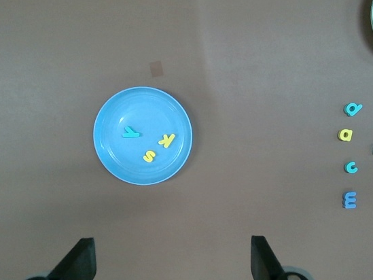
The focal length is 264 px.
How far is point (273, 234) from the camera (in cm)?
58.0
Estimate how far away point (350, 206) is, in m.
0.568
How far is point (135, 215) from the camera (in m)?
0.571
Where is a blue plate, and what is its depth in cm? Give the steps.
Position in the image: (110, 149)
Endpoints: (93, 136), (192, 136)
Span in the image = 192 - 93 = 99 px
Actual span ≈ 19.9 cm
Distance = focal length * actual span / span in the image = 264 * 19.9 / 99 = 53.1 cm
